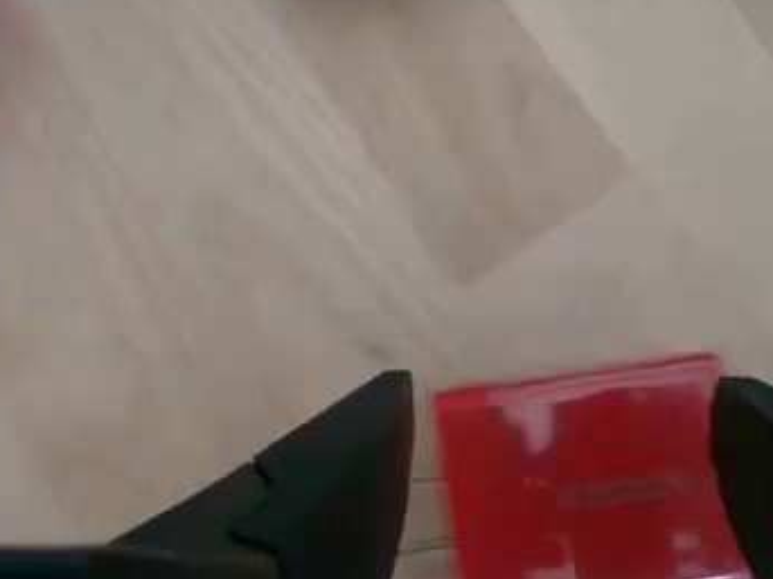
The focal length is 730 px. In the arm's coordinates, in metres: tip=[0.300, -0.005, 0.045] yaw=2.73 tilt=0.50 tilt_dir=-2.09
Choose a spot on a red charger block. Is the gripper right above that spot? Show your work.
Red charger block: at (587, 510)
Spot straight below the gripper: (530, 390)
Gap right in the image ≈ 0.010 m
Gap up in the image ≈ -0.023 m
Image right, in the arm's axes = (cos(yaw), sin(yaw)) = (cos(2.73), sin(2.73)) = (-0.916, 0.400)
Image up, in the arm's axes = (-sin(yaw), cos(yaw)) = (-0.400, -0.916)
Move = gap right × image right + gap up × image up = 0.010 × (-0.916, 0.400) + (-0.023) × (-0.400, -0.916) = (0.000, 0.025) m
New position = tip + move = (0.300, -0.005) + (0.000, 0.025) = (0.300, 0.020) m
Length of the move = √(0.000² + 0.025²) = 0.025 m
Lined up (within 0.02 m)? 0.025 ≥ 0.02, so no
